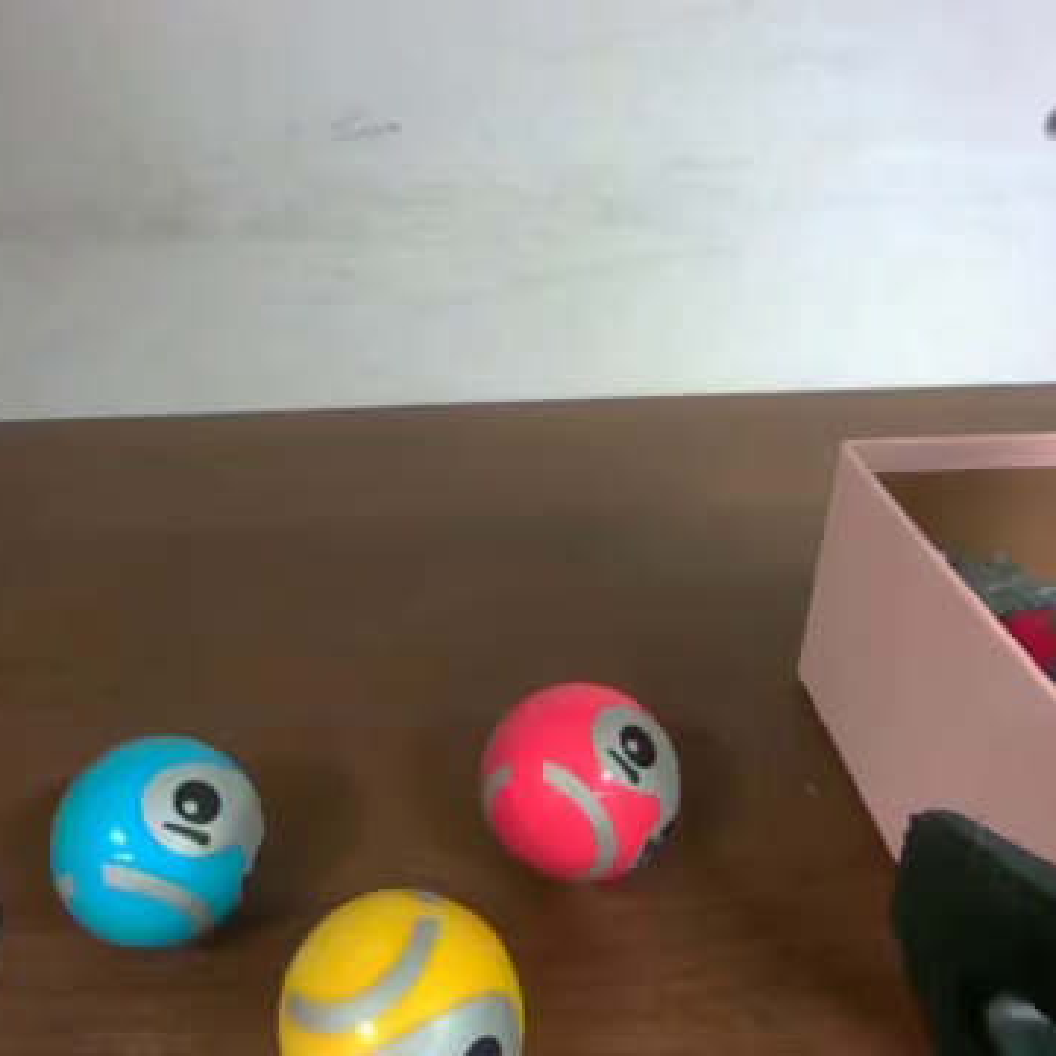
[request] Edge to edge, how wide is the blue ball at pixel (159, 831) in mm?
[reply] About 55 mm.
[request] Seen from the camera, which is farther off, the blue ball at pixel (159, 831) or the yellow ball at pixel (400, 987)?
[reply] The blue ball.
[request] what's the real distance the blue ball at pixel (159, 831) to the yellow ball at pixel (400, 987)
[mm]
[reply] About 81 mm.
